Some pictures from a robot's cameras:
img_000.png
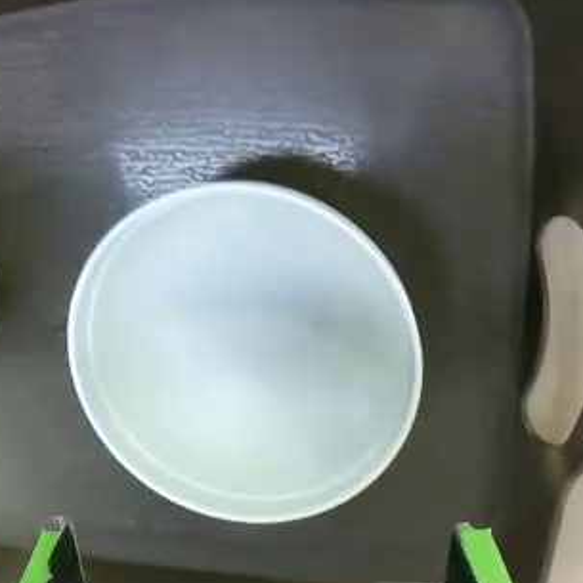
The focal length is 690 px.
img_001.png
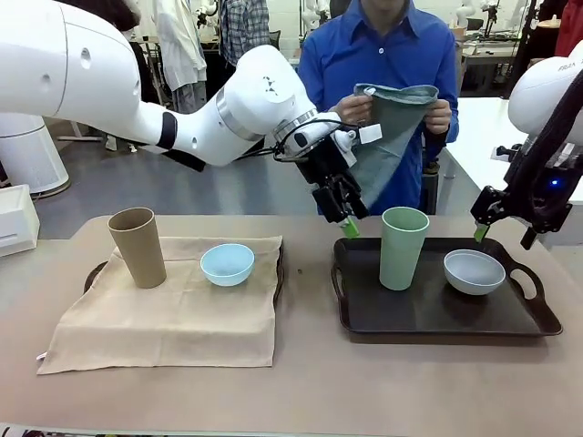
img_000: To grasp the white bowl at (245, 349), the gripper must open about 11.3 cm.
